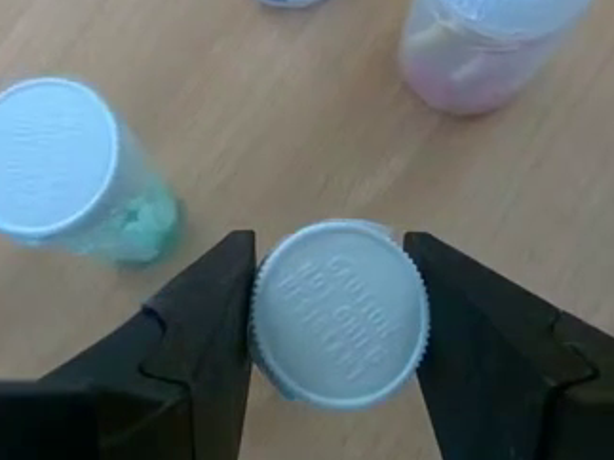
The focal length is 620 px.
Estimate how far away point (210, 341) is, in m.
0.067
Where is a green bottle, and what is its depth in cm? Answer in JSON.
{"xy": [61, 179], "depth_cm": 9.8}
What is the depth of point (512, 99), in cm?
15.7
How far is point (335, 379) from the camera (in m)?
0.085
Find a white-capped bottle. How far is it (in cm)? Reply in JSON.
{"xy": [335, 312], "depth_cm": 8.7}
